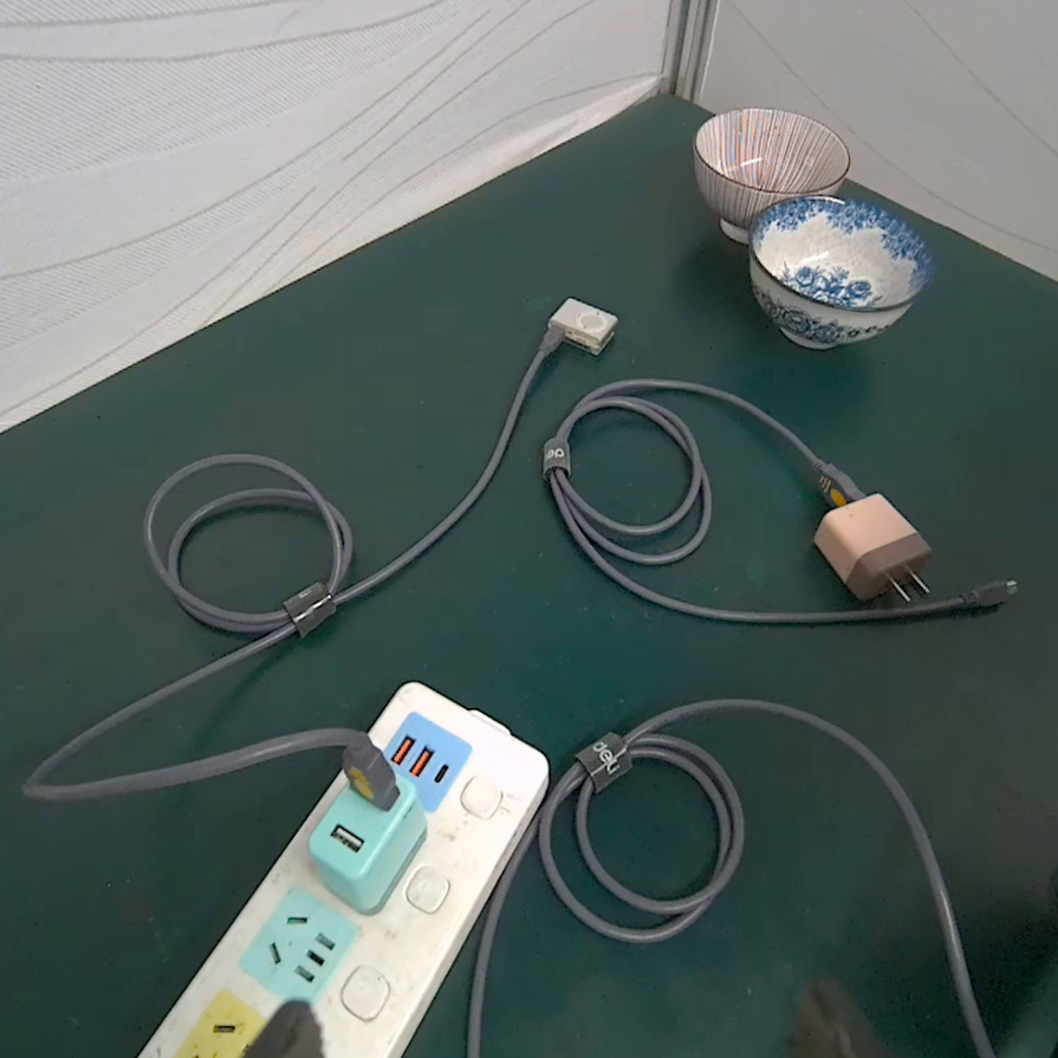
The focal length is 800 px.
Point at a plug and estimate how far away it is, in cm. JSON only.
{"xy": [877, 553], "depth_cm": 42.1}
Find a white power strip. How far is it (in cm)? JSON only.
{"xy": [302, 942], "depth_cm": 30.6}
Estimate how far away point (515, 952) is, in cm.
33.3
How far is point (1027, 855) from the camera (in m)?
0.360
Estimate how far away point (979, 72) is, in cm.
61.1
